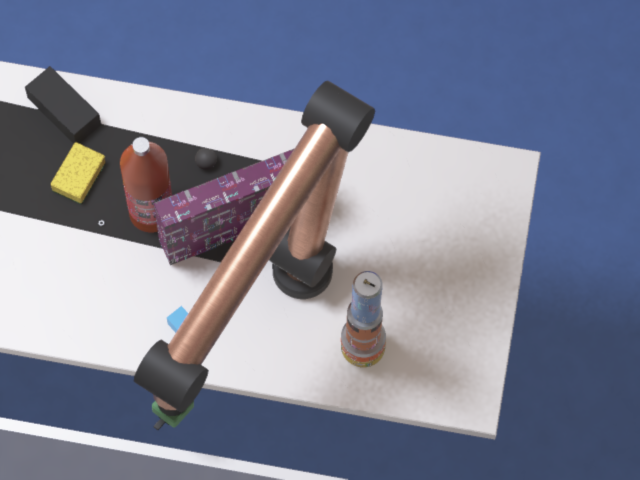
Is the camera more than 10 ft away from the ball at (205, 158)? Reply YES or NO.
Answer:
YES
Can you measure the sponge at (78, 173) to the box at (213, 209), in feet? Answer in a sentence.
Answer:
The straight-line distance between the sponge at (78, 173) and the box at (213, 209) is 1.1 ft.
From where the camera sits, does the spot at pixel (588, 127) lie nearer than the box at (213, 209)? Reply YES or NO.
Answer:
NO
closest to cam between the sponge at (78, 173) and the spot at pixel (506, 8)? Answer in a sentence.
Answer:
From the camera's viewpoint, the closer of the sponge at (78, 173) and the spot at pixel (506, 8) is the sponge at (78, 173).
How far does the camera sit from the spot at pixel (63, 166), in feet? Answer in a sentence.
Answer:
In this image, the depth of the spot at pixel (63, 166) is roughly 13.9 ft.
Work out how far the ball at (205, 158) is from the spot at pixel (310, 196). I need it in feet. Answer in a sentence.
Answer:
The segment joining the ball at (205, 158) and the spot at pixel (310, 196) has a length of 1.3 ft.
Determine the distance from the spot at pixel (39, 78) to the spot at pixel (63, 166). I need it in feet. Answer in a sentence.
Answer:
The estimated distance from the spot at pixel (63, 166) to the spot at pixel (39, 78) is 0.6 ft.
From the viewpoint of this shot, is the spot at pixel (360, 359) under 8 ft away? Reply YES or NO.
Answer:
NO
